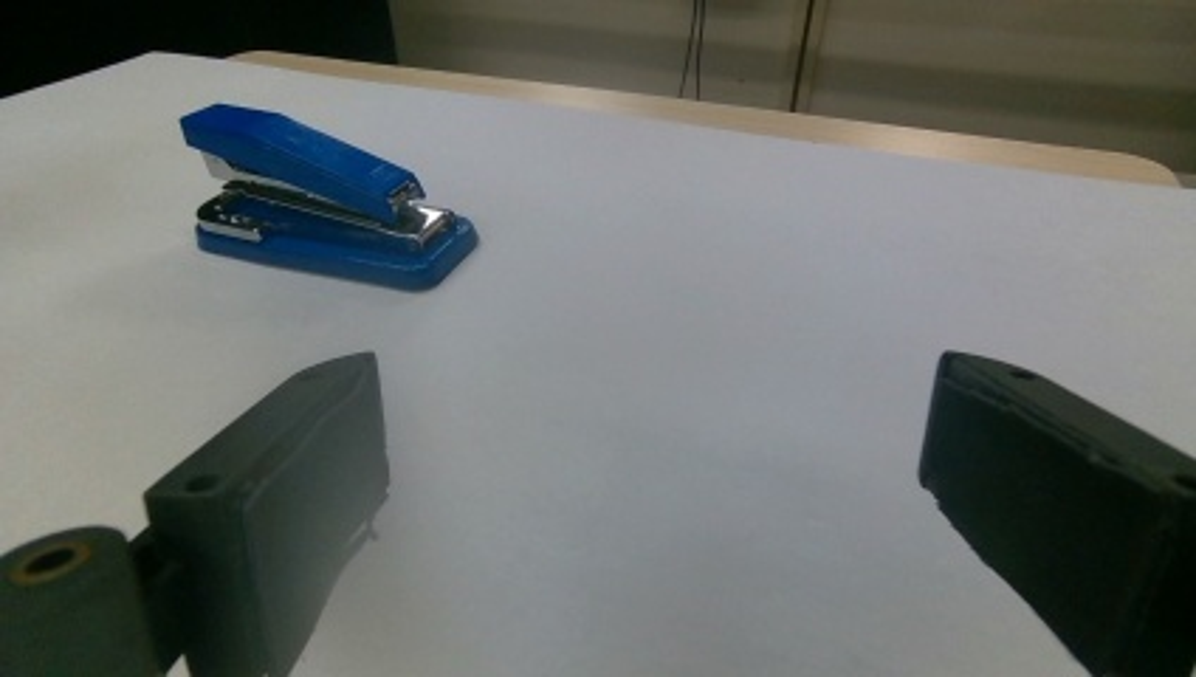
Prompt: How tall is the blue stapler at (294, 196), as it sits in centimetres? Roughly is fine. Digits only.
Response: 6

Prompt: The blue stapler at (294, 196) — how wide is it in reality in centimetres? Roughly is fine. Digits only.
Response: 6

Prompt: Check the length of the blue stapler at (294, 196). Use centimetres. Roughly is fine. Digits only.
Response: 12

